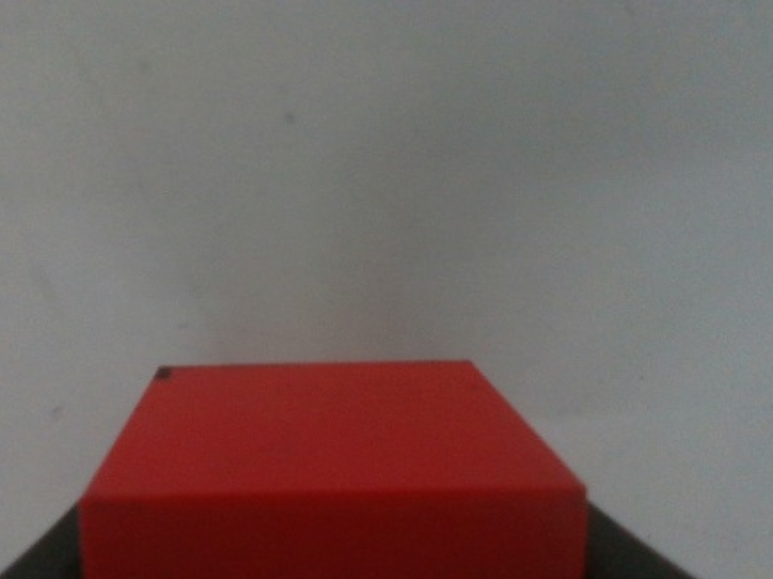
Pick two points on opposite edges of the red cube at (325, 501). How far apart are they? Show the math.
Real size ≈ 5.8 cm
Endpoints: (81, 501), (585, 501)
Size in pixels = 585 - 81 = 504 px
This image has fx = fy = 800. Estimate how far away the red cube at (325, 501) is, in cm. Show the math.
Distance = focal length · real size / size in pixels = 800 · 5.8 / 504 = 9.2 cm
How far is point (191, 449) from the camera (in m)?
0.11
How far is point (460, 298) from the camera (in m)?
0.16
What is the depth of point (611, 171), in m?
0.16
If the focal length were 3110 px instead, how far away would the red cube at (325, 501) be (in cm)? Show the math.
Distance = focal length · real size / size in pixels = 3110 · 5.8 / 504 = 35.8 cm
